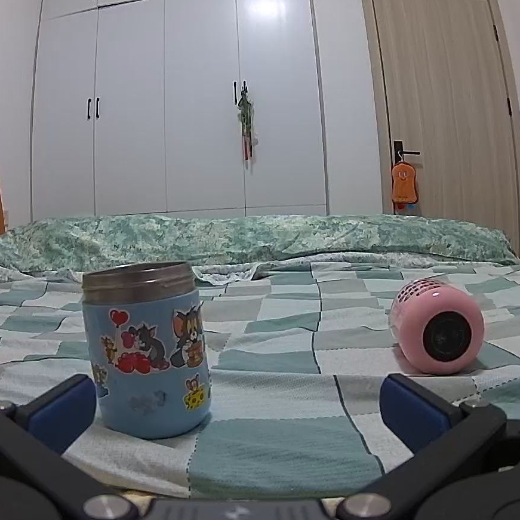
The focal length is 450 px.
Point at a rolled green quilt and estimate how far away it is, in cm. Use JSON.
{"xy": [254, 239], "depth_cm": 124.1}
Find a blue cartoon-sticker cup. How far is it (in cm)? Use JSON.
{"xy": [150, 356], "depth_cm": 27.4}
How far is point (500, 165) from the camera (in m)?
2.247
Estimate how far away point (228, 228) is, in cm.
131.7
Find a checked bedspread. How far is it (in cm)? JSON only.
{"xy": [284, 461], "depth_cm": 23.3}
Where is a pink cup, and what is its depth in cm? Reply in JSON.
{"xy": [437, 328], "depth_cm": 36.5}
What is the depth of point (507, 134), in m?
2.229
